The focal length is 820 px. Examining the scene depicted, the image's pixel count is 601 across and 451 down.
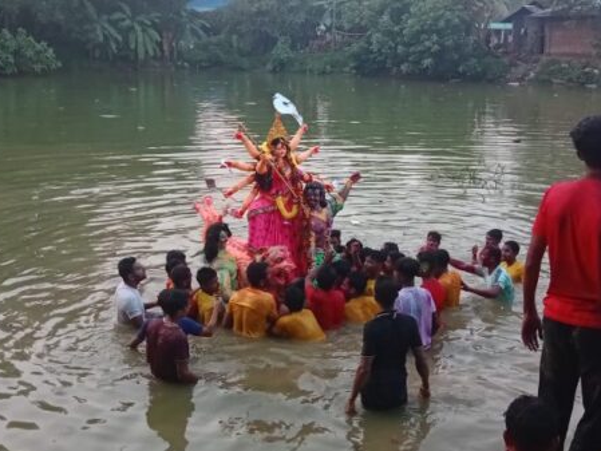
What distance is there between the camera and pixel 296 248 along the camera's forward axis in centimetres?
849

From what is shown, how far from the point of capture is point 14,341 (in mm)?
7240

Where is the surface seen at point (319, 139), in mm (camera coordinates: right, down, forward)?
(467, -2136, 20330)

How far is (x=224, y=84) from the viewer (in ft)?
138

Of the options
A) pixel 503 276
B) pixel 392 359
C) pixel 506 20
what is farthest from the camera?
pixel 506 20

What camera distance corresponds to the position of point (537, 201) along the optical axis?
1301 cm

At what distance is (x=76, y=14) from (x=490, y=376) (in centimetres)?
4362

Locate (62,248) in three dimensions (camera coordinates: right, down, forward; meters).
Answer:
(-3.00, 0.29, 10.27)

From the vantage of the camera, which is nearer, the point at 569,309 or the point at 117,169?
the point at 569,309

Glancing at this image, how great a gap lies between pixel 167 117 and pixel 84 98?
7387mm

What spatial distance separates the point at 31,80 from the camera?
39.4m

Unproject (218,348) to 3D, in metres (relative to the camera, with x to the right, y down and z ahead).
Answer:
(-0.72, 1.09, 7.18)

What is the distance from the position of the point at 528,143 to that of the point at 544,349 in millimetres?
16073

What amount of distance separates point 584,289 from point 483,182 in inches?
406

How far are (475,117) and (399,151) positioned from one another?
9.52m

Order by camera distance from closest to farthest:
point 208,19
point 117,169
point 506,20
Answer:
point 117,169 < point 506,20 < point 208,19

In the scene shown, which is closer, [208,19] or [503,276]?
[503,276]

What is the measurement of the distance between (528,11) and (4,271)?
42866 millimetres

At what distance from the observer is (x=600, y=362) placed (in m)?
4.25

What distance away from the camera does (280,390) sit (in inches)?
253

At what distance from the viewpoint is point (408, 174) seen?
49.8ft

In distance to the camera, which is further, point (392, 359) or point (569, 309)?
point (392, 359)

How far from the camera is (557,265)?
4.26 metres
